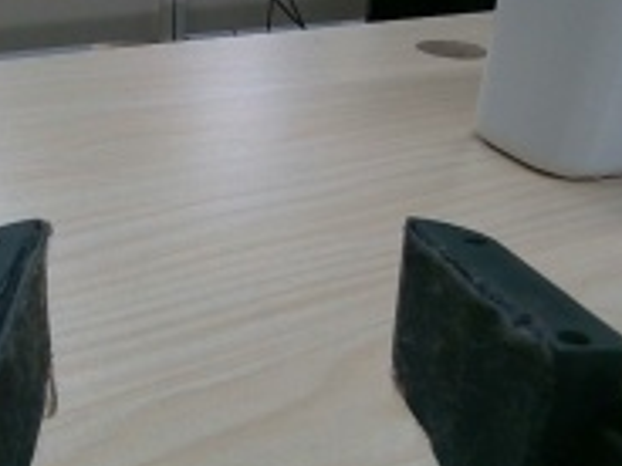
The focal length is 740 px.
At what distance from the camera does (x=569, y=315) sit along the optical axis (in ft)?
0.279

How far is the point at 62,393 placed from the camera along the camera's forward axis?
183 mm

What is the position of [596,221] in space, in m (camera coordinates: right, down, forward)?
(0.108, -0.005, 0.310)

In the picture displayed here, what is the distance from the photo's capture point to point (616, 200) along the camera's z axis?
1.079ft

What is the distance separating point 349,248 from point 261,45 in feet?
0.867

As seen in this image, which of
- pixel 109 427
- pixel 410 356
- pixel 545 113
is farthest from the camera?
pixel 545 113

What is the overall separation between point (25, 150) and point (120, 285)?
0.118m

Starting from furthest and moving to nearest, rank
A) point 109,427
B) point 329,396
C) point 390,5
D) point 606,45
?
point 390,5 > point 606,45 > point 329,396 > point 109,427

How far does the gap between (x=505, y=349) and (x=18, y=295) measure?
0.179 ft

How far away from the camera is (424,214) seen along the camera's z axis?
0.300m

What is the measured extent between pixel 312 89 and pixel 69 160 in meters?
0.162

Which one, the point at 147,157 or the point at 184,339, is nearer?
the point at 184,339

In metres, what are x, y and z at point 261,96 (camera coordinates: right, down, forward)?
(-0.028, -0.075, 0.405)

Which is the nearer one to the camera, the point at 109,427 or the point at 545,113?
the point at 109,427

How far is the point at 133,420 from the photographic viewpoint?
179 mm

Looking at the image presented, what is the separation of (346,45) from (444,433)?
17.20 inches

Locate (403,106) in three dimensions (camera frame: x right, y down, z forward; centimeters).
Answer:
(4.8, -6.8, 41.1)

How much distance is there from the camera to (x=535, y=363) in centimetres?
8.1

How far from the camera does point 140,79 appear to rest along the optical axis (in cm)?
41.0

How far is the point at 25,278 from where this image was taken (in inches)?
3.31

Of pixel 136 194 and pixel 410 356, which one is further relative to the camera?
pixel 136 194

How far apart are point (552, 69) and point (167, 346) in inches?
8.19

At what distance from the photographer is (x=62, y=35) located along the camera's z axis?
1.520 meters
